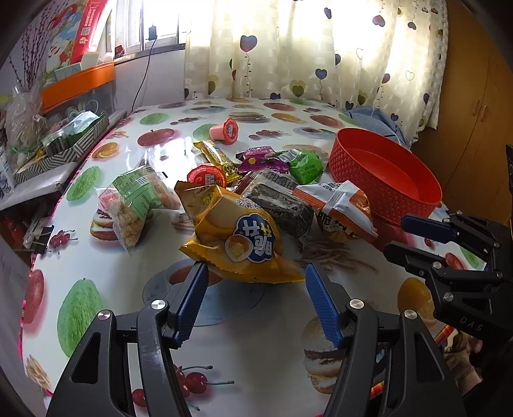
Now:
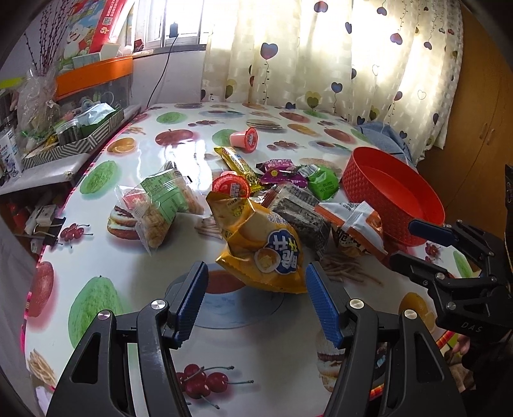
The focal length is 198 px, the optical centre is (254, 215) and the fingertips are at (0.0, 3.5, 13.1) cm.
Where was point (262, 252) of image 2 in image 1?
[233, 239]
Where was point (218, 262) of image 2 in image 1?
[183, 251]
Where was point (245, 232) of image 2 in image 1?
[213, 218]
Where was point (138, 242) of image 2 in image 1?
[117, 243]
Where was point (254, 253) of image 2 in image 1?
[224, 242]
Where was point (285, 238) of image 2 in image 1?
[256, 223]
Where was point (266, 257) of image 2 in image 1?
[238, 245]
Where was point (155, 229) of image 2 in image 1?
[130, 227]
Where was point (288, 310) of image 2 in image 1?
[269, 304]
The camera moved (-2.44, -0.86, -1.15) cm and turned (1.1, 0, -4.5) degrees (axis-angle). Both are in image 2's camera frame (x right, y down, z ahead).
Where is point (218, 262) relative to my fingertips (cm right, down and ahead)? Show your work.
Same point in image 1: (183, 251)
Lens distortion: too large to triangulate
Depth by eye ≈ 13.1 cm
Right of the camera = (x - centre x) * depth / focal length = (218 - 254) * 13.1 / 198 = -2.4 cm
Down from the camera = (y - centre y) * depth / focal length = (262 - 215) * 13.1 / 198 = 3.1 cm
Offset = (right, down, depth) - fingertips = (-2.4, 3.1, 13.1) - (0.0, 3.5, 13.1) = (-2.4, -0.4, 0.0) cm
Between the fingers? maybe
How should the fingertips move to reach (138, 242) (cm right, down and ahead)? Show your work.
Same point in image 1: (117, 243)
Lens distortion: too large to triangulate
Depth by eye ≈ 19.2 cm
Right of the camera ≈ -13.1 cm
Down from the camera ≈ 3.1 cm
Offset = (right, down, depth) - fingertips = (-13.1, 3.1, 19.2) - (0.0, 3.5, 13.1) = (-13.1, -0.4, 6.1) cm
Between the fingers? no
